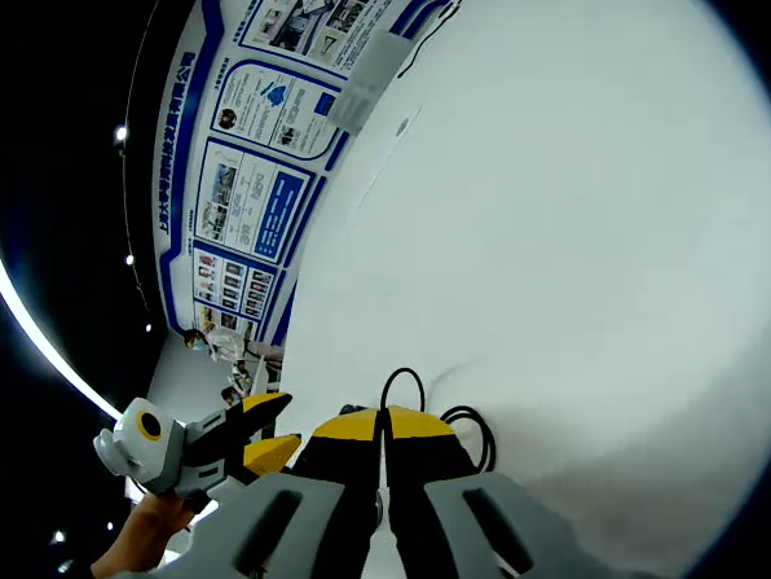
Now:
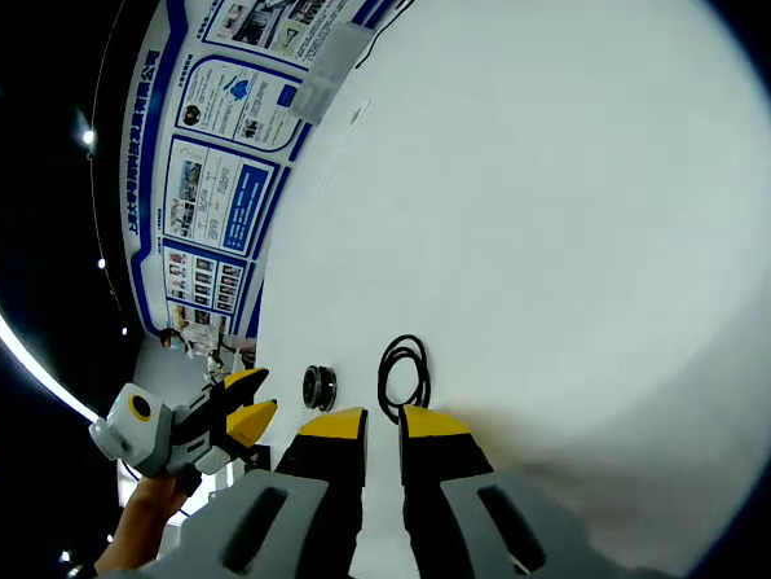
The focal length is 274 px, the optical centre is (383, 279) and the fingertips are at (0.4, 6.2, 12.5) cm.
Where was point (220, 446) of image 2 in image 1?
[236, 477]
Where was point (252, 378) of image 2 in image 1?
[274, 403]
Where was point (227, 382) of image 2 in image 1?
[246, 405]
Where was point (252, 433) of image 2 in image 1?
[273, 468]
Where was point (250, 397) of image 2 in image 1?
[271, 420]
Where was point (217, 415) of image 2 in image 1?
[234, 442]
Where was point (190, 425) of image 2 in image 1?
[204, 447]
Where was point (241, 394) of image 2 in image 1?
[261, 418]
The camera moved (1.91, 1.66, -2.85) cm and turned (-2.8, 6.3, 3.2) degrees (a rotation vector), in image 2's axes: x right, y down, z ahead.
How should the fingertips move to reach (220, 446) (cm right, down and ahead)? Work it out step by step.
Same point in image 1: (236, 477)
Lens distortion: too large to triangulate
Estimated depth ≈ 16.3 cm
Right of the camera ≈ -13.2 cm
Down from the camera ≈ 13.5 cm
From the fingertips = (right, down, depth) - fingertips = (-13.2, 13.5, 16.3) - (0.4, 6.2, 12.5) = (-13.6, 7.3, 3.8) cm
Would closing now pinch that exact spot? no
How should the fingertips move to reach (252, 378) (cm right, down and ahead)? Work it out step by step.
Same point in image 1: (274, 403)
Lens distortion: too large to triangulate
Estimated depth ≈ 21.9 cm
Right of the camera ≈ -11.9 cm
Down from the camera ≈ 9.1 cm
From the fingertips = (right, down, depth) - fingertips = (-11.9, 9.1, 21.9) - (0.4, 6.2, 12.5) = (-12.3, 2.9, 9.4) cm
Would closing now pinch that exact spot? no
